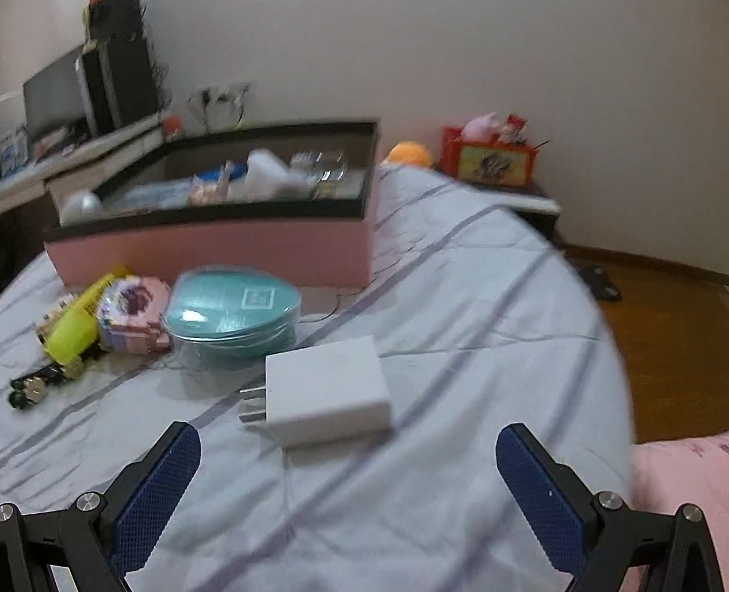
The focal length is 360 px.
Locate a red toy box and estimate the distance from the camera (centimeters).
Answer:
(487, 161), 113.4 centimeters

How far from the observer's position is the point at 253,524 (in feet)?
0.35

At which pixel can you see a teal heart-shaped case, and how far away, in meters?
(232, 311), 0.163 meters

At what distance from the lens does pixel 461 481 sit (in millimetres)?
120

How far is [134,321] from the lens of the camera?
0.549 feet

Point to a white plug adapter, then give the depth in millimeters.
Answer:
(324, 389), 136 millimeters

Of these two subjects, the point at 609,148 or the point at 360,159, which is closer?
the point at 360,159

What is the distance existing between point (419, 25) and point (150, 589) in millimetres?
1472

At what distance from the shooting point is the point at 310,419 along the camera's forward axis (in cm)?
12.8

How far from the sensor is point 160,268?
0.22 metres

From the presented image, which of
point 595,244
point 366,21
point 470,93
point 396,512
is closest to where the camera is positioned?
point 396,512

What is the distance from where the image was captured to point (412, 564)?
0.314 ft

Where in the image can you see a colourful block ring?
(133, 311)

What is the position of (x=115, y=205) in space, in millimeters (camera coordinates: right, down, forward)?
(-244, -96, 282)

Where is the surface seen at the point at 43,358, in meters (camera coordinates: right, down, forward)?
(-0.224, 0.038, 0.169)

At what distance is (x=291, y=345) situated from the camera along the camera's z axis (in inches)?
7.09

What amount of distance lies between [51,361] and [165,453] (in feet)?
0.52

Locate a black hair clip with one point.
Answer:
[37, 386]

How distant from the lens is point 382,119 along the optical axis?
1257 mm

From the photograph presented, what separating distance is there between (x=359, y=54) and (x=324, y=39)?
0.14m

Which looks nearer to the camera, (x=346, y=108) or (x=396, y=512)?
(x=396, y=512)

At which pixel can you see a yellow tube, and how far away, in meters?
[73,323], 0.155 meters

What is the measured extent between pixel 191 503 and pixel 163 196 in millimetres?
265
